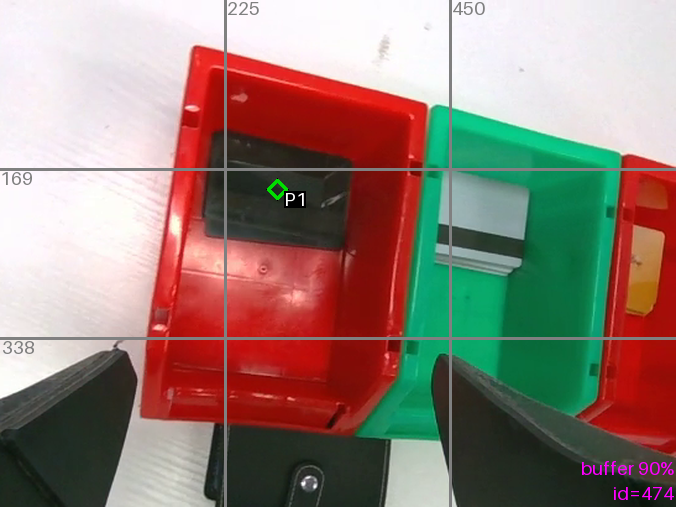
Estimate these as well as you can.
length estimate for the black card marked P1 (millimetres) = 86
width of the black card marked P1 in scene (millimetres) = 58
